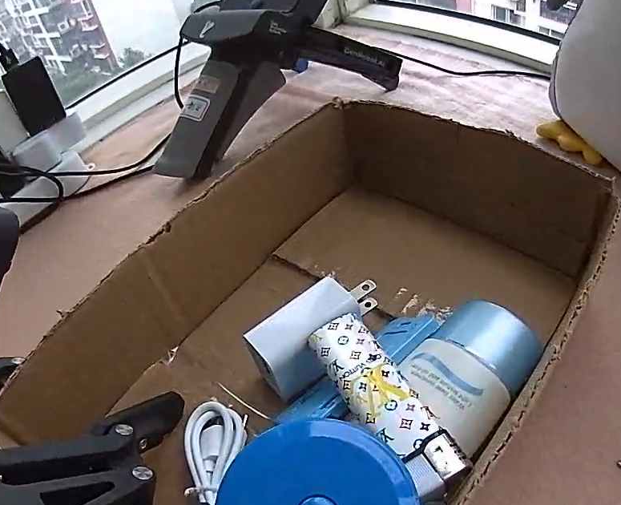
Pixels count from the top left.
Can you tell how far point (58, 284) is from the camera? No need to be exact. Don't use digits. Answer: Thirty-one centimetres
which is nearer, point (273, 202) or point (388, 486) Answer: Point (388, 486)
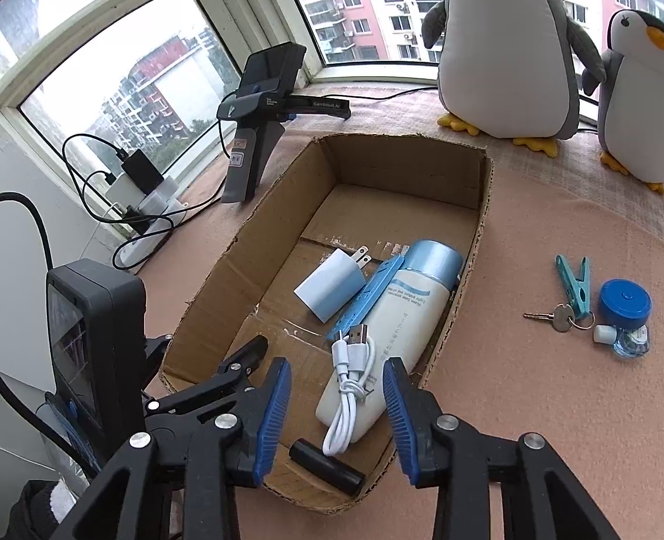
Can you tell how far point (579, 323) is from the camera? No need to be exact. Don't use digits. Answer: Sixteen centimetres
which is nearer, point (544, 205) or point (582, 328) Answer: Point (582, 328)
